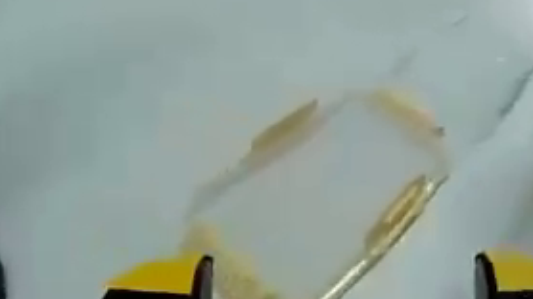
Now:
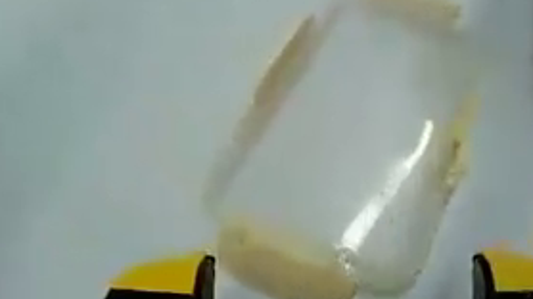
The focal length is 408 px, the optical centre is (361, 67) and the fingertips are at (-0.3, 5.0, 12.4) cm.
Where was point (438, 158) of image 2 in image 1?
[375, 232]
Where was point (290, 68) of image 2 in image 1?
[289, 136]
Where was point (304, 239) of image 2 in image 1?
[251, 258]
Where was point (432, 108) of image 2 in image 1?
[390, 196]
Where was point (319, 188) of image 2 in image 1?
[277, 230]
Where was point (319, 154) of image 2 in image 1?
[288, 203]
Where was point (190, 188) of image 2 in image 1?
[173, 206]
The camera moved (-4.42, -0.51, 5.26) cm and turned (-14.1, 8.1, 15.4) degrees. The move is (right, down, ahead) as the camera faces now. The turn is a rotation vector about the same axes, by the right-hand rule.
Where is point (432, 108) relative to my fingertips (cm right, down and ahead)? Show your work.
Match in image 1: (390, 196)
Lens distortion: small
Corrected for the turn = (390, 196) rotated by (14.1, -8.1, -15.4) degrees = (351, 88)
Parallax in x = 351 - 432 = -81 px
Pixels from centre = 351 - 361 = -10 px
Depth = (focal length × move right - pixels from centre × move ahead) / parallax = (408 × (-4.42) - (-10) × 5.26) / (-81) = (-1803.36 - (-52.6)) / (-81) = -1750.76 / (-81) = 21.6 cm
Right of the camera = (x - centre x) × depth / focal length = (432 - 361) × 21.6 / 408 = 3.8 cm
Down from the camera = (y - centre y) × depth / focal length = (108 - 67) × 21.6 / 408 = 2.2 cm
From the fingertips = (right, down, depth) - fingertips = (3.8, 2.2, 21.6) - (-0.3, 5.0, 12.4) = (4.1, -2.8, 9.2) cm
Between the fingers? no
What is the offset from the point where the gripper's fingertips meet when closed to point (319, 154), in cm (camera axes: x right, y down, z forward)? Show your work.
Match in image 1: (288, 203)
Lens distortion: small
Corrected for the turn = (288, 203) rotated by (14.1, -8.1, -15.4) degrees = (258, 123)
Parallax in x = 258 - 319 = -61 px
Pixels from centre = 258 - 361 = -103 px
Depth = (focal length × move right - pixels from centre × move ahead) / parallax = (408 × (-4.42) - (-103) × 5.26) / (-61) = (-1803.36 - (-541.78)) / (-61) = -1261.58 / (-61) = 20.7 cm
Right of the camera = (x - centre x) × depth / focal length = (319 - 361) × 20.7 / 408 = -2.1 cm
Down from the camera = (y - centre y) × depth / focal length = (154 - 67) × 20.7 / 408 = 4.4 cm
From the fingertips = (right, down, depth) - fingertips = (-2.1, 4.4, 20.7) - (-0.3, 5.0, 12.4) = (-1.8, -0.6, 8.3) cm
Between the fingers? no
